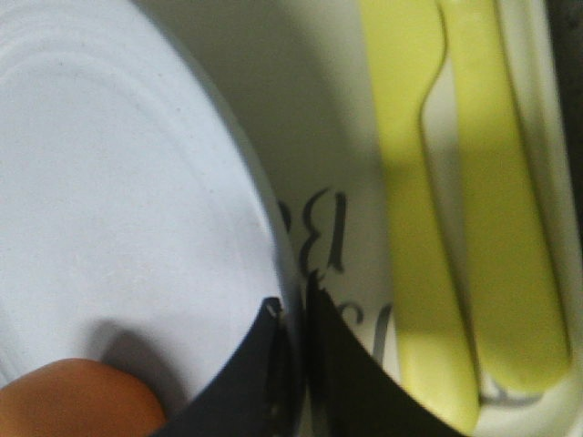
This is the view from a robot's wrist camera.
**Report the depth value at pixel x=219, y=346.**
5.8 in

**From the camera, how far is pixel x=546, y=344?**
4.5 in

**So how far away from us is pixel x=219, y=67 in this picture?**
6.4 in

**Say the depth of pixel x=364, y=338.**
5.8 in

